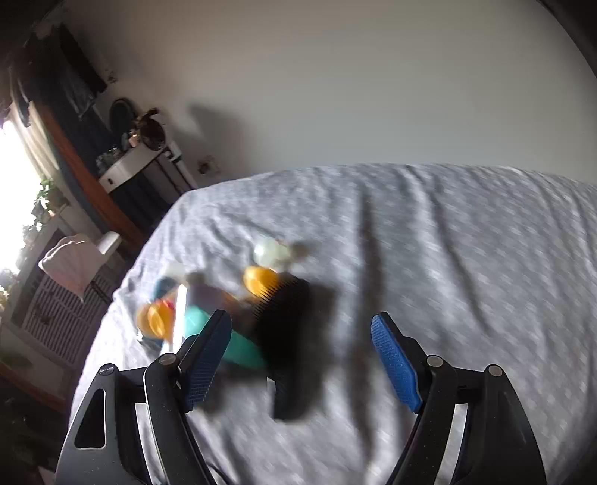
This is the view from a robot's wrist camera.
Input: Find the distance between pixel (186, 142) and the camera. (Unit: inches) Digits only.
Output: 47.2
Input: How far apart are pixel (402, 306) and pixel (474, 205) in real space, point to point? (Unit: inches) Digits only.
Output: 8.1
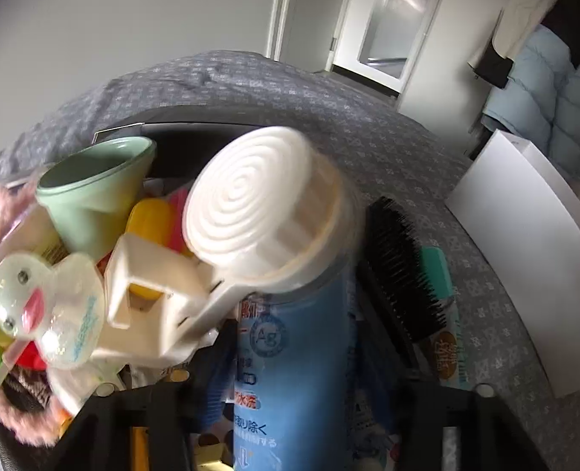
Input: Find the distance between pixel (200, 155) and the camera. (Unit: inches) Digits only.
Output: 7.3
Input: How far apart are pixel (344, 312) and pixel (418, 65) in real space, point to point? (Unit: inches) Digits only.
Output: 60.7
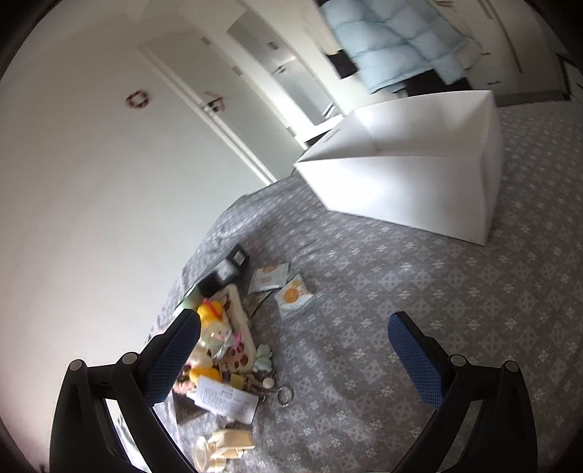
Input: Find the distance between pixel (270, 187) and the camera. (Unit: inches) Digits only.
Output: 28.4
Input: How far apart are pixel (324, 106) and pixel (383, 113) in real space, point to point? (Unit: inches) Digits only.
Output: 94.0
